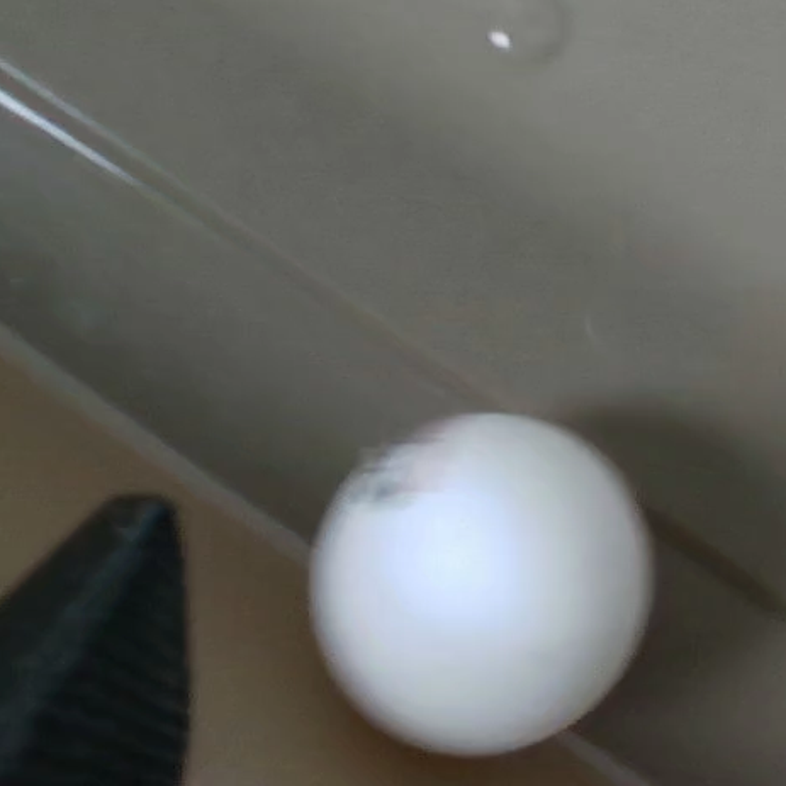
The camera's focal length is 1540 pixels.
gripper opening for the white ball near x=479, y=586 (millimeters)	42
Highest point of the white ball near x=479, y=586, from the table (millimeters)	46
